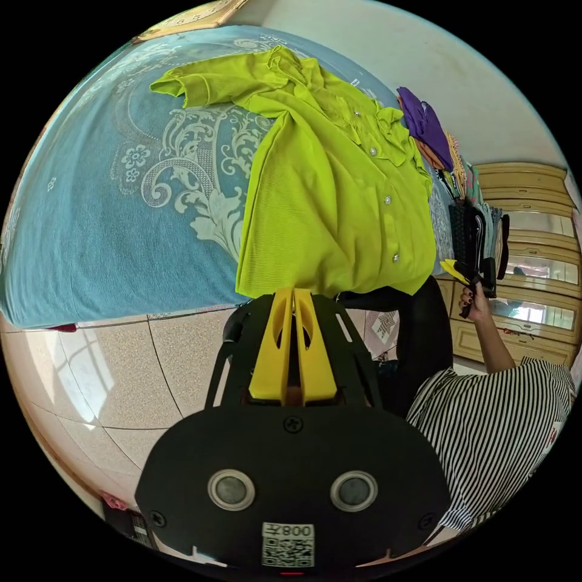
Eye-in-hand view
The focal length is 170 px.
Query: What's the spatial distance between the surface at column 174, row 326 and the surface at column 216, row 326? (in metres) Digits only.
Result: 0.212
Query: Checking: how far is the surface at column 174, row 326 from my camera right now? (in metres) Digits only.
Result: 0.699
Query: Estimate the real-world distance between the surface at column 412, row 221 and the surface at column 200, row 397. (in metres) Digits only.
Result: 1.274
